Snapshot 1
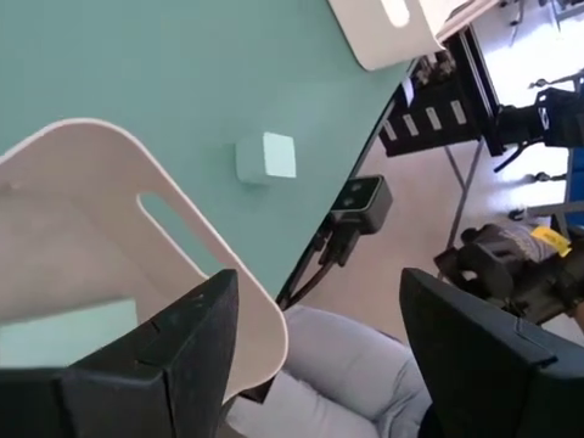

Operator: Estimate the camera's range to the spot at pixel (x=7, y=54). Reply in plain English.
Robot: I'd say 185 millimetres.
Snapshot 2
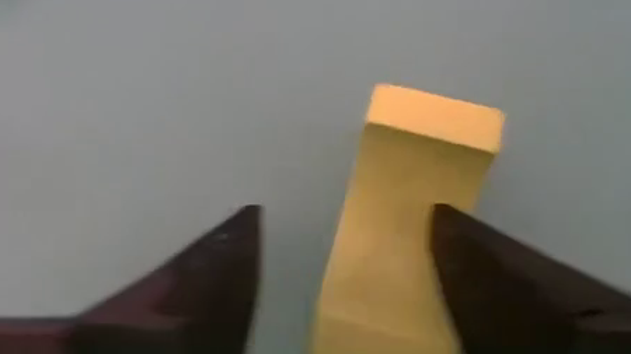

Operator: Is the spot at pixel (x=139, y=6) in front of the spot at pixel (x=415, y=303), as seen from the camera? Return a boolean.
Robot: False
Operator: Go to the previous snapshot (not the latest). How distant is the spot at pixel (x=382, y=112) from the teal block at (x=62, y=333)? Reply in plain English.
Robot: That's roughly 380 millimetres.
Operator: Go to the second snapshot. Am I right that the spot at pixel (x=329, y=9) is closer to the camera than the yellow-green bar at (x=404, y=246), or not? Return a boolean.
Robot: False
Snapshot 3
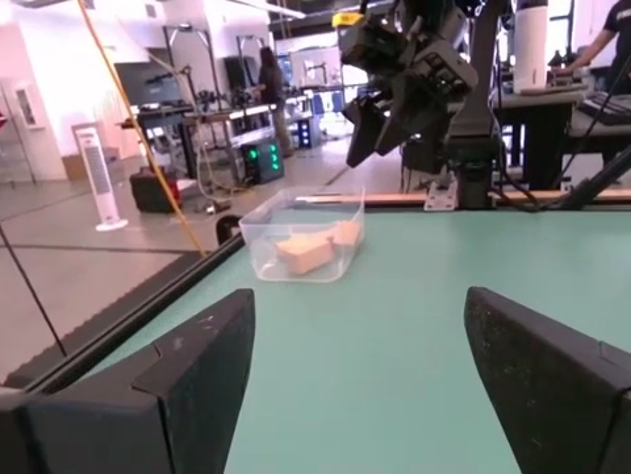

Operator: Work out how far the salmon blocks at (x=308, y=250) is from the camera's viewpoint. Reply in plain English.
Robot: Roughly 532 millimetres.
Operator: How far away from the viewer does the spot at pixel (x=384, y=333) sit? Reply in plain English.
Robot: 426 millimetres from the camera.
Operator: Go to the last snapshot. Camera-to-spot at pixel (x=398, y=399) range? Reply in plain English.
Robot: It's about 339 millimetres away.
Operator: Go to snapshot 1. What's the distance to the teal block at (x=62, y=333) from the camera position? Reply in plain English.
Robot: I'd say 179 millimetres.
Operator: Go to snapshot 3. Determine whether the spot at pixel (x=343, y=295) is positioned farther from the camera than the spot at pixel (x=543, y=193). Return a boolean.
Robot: False
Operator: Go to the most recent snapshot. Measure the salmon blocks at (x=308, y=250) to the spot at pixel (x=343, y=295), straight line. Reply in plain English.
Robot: It's about 72 millimetres.
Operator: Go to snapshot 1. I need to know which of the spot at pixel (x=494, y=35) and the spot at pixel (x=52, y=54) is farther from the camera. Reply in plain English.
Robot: The spot at pixel (x=494, y=35) is the more distant one.
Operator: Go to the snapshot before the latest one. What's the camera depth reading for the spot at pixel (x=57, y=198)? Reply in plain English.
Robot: I'd say 130 millimetres.
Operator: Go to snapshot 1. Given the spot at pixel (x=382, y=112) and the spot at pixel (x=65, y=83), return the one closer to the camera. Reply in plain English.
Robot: The spot at pixel (x=65, y=83) is nearer the lens.
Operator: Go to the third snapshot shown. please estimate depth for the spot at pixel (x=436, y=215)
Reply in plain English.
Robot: I'd estimate 731 millimetres.
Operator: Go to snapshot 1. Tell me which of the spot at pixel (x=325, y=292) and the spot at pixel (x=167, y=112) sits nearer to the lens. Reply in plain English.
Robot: Pretty sure it's the spot at pixel (x=167, y=112).
